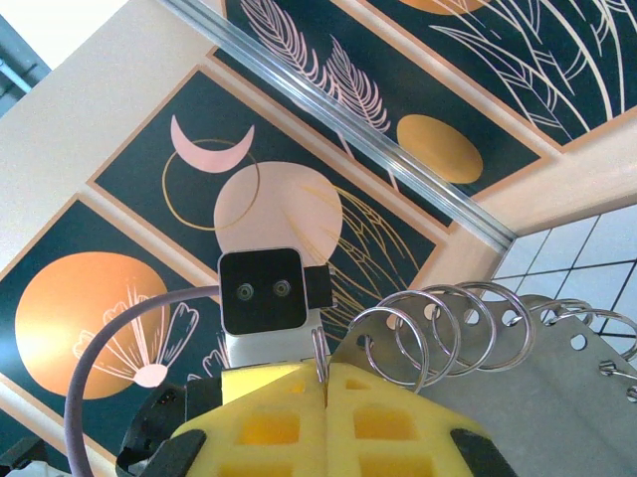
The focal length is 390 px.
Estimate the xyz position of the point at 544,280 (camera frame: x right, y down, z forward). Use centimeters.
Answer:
(33.9, 5.7, 58.4)

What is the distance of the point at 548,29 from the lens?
16.65 inches

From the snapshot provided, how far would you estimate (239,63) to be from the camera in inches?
31.95

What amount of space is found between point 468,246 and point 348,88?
39.9 centimetres

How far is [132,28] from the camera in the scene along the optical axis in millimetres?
784

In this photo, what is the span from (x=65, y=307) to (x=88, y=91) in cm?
41.2

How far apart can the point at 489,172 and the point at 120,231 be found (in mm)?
677

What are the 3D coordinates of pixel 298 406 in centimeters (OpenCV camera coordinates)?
(-0.4, 3.0, 7.1)

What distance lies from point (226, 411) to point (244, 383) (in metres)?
0.05

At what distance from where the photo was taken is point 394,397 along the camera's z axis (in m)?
0.07

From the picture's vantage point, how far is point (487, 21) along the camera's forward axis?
0.46m

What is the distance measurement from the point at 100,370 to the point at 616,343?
75.6 cm

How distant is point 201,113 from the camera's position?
786mm

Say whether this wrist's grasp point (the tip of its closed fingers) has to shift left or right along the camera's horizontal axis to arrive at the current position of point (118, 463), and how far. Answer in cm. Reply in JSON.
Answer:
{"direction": "left", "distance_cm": 11.6}

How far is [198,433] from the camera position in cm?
6.3

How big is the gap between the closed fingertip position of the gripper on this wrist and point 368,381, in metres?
0.02

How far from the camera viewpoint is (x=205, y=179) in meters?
0.77

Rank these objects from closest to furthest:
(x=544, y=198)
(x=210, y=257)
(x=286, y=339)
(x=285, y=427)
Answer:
1. (x=285, y=427)
2. (x=286, y=339)
3. (x=544, y=198)
4. (x=210, y=257)

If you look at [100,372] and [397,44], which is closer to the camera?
[397,44]

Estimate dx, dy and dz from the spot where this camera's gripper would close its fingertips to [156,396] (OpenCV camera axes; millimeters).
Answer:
(-102, 61, 150)

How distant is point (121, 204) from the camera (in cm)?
73.6

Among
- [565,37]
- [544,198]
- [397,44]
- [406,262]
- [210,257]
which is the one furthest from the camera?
[406,262]

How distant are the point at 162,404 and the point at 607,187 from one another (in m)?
0.62

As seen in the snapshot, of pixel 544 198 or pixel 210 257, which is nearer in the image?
pixel 544 198

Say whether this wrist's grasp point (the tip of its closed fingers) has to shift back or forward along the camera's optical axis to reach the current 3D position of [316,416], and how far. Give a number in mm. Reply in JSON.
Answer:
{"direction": "back", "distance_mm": 26}

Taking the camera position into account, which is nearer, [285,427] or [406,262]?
[285,427]

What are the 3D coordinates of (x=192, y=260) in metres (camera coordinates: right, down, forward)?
(-0.236, 0.034, 0.739)
